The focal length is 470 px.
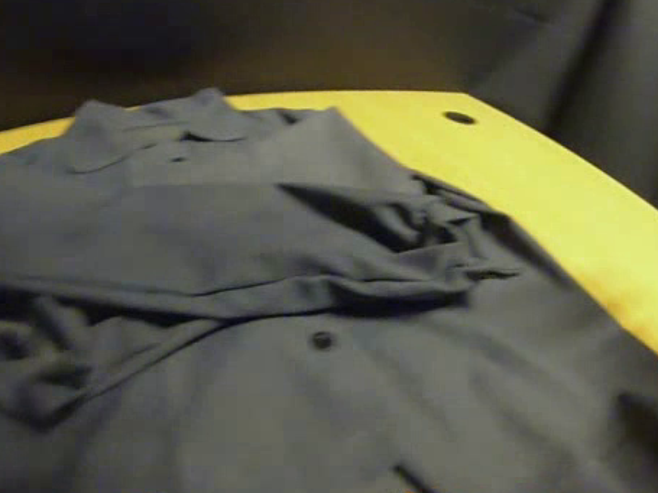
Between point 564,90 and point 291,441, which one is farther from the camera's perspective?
point 564,90

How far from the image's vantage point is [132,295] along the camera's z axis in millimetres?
241

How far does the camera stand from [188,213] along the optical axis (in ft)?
1.004

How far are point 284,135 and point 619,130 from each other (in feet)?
2.180

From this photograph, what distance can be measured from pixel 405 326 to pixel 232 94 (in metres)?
0.462

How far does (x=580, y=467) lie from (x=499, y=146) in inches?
19.37

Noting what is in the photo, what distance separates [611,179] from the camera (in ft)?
1.893

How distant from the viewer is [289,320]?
0.272 metres

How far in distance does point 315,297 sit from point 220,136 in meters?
0.296

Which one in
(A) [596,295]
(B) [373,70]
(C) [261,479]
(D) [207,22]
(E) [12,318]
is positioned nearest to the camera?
(C) [261,479]

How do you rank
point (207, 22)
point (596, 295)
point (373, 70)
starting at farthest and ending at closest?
point (373, 70) > point (207, 22) > point (596, 295)

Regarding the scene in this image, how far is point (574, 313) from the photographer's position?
0.305m

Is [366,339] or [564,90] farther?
[564,90]

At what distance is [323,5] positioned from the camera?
0.527 metres

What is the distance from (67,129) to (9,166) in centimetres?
11.4

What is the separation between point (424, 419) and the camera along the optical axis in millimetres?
224

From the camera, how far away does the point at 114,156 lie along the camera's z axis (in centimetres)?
44.0

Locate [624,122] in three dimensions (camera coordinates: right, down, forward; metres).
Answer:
(0.563, -0.286, 0.725)

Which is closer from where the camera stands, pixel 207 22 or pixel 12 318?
pixel 12 318

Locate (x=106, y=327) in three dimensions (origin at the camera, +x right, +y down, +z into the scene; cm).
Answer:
(-12.5, 4.9, 23.4)

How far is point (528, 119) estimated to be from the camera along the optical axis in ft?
2.714

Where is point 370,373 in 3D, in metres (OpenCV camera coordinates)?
(0.024, 0.079, 0.247)

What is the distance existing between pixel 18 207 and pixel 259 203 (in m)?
0.193
